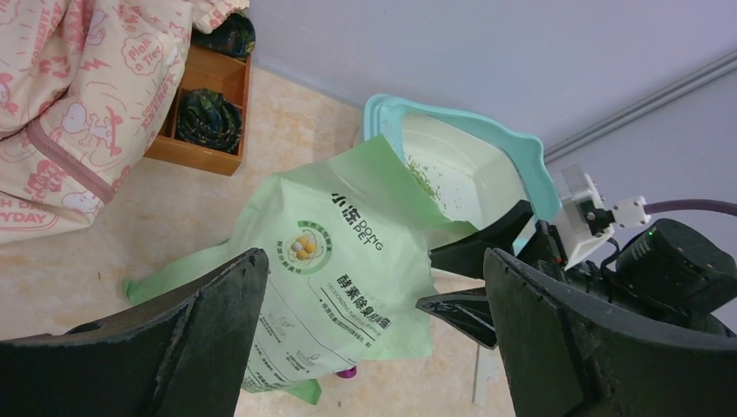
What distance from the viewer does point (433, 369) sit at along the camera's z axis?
63.2 cm

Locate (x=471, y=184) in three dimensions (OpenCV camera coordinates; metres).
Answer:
(0.237, -0.059, 0.920)

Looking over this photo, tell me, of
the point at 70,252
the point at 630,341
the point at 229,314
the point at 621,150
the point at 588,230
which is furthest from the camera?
the point at 621,150

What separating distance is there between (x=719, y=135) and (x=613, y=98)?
21.2 centimetres

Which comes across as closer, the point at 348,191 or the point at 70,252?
the point at 348,191

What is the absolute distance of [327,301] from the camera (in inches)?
13.46

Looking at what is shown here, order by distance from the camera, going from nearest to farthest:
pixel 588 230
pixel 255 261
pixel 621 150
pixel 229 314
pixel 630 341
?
pixel 630 341
pixel 229 314
pixel 255 261
pixel 588 230
pixel 621 150

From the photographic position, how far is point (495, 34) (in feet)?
2.192

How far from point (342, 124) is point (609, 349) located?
2.280 feet

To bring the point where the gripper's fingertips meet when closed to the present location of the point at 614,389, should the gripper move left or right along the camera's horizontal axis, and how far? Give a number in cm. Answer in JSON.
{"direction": "right", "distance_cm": 4.4}

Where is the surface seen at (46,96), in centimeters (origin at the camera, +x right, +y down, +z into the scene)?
(-30.8, -10.5, 34.9)

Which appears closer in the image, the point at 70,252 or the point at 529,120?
the point at 70,252

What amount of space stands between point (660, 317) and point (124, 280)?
1.718ft

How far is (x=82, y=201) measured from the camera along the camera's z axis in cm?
36.1

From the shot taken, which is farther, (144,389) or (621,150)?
(621,150)

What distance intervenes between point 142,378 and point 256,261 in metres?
0.067

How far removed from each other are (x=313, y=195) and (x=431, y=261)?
0.144 metres

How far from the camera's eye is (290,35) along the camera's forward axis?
63.7 cm

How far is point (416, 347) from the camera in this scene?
391 millimetres

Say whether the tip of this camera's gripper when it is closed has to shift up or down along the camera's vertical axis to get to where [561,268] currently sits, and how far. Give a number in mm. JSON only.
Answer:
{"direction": "down", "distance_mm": 28}

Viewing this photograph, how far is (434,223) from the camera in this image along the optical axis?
336 millimetres

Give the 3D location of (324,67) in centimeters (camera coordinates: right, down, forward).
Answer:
(-9.4, -26.6, 70.6)

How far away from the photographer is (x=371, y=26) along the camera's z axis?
2.076 feet

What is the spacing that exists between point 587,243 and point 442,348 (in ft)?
1.427

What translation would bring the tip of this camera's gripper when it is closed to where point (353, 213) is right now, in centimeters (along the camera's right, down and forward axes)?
(-1.9, -1.5, 17.9)

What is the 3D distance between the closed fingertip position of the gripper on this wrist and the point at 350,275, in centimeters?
19.6

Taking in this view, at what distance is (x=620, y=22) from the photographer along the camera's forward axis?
66.6 centimetres
